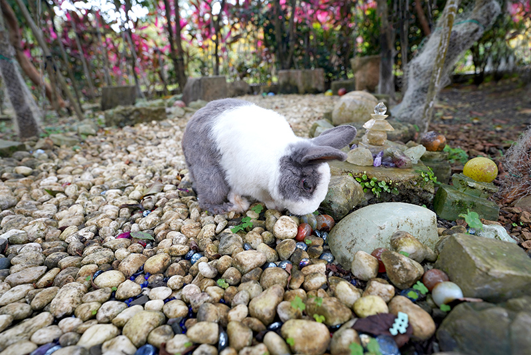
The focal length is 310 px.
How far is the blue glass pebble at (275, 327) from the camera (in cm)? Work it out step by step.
Edge pixels: (267, 326), (281, 326)
Physical size ≈ 2.1 cm
Size in pixels = 281 - 267 = 14 px
Depth = focal length * physical size / size in pixels = 310 * 2.1 / 14 = 46.5 cm
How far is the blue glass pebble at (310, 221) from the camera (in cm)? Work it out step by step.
Edge pixels: (312, 213), (312, 230)
Physical size ≈ 3.5 cm
Size in pixels = 230 - 213 = 17 px
Depth = focal length * physical size / size in pixels = 310 * 3.5 / 17 = 63.8 cm
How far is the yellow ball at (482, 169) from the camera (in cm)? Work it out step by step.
Edge pixels: (462, 171), (498, 171)
Physical size ≈ 8.4 cm
Size in pixels = 498 - 462 = 36 px
Depth = focal length * physical size / size in pixels = 310 * 8.4 / 36 = 72.3 cm
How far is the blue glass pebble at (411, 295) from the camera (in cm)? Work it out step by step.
Edge pixels: (403, 289), (419, 298)
Physical size ≈ 2.8 cm
Size in pixels = sqrt((419 - 403)^2 + (298 - 289)^2) = 18 px
Depth = focal length * physical size / size in pixels = 310 * 2.8 / 18 = 48.2 cm
